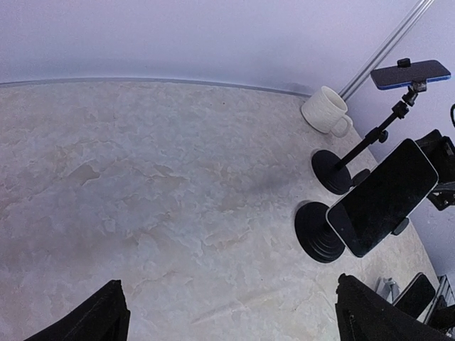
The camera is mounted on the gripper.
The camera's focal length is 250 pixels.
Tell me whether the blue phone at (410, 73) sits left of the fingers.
no

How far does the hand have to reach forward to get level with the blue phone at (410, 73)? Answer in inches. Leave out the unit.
12.0

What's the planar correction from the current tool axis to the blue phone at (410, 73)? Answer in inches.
12.3 right and 3.7 up

